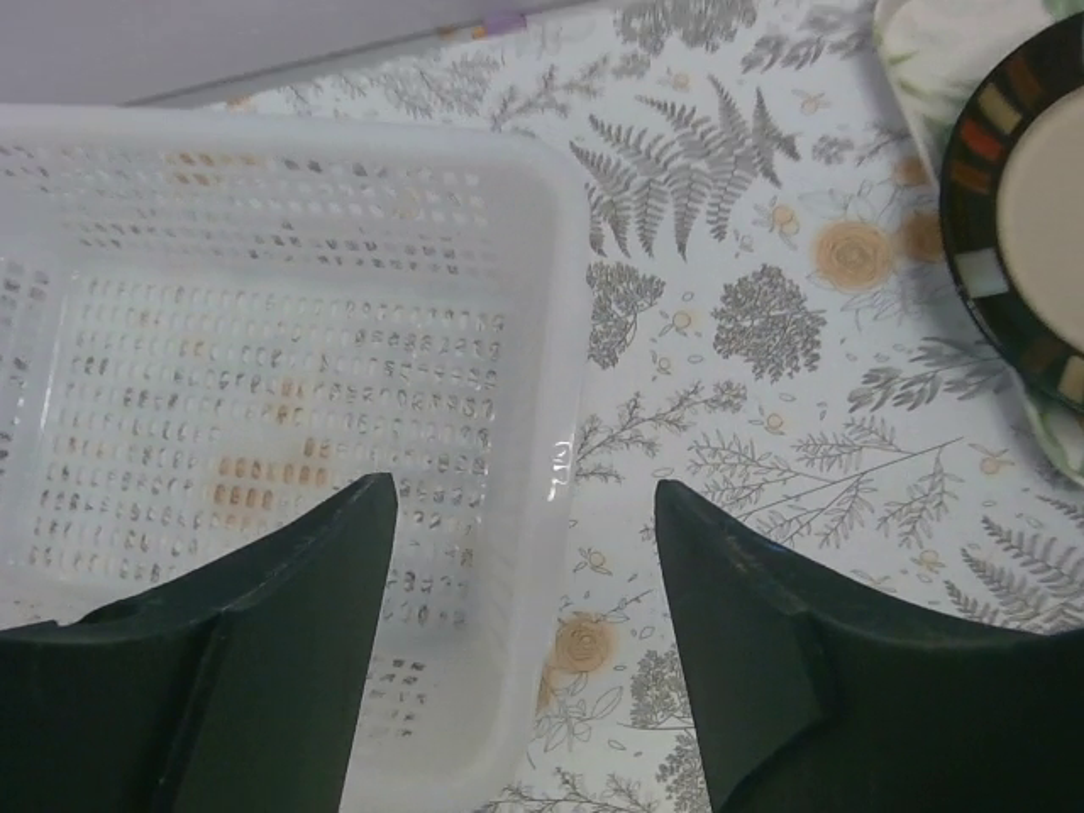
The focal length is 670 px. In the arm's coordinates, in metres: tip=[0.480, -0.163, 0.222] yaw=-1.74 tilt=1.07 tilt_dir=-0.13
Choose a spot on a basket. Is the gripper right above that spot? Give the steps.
Basket: at (261, 312)
Spot straight below the gripper: (547, 512)
Offset right in the picture ≈ -0.171 m
Offset up in the picture ≈ 0.119 m
Picture right, in the arm's axes = (cos(yaw), sin(yaw)) = (cos(-1.74), sin(-1.74)) = (-0.168, -0.986)
Picture up, in the arm's axes = (-sin(yaw), cos(yaw)) = (0.986, -0.168)
Move = offset right · picture right + offset up · picture up = -0.171 · (-0.168, -0.986) + 0.119 · (0.986, -0.168) = (0.146, 0.149) m
Target = tip + move = (0.480, -0.163) + (0.146, 0.149) = (0.626, -0.014) m
Distance to move = √(0.146² + 0.149²) = 0.209 m
Lined up (within 0.02 m)? 0.209 ≥ 0.02, so no
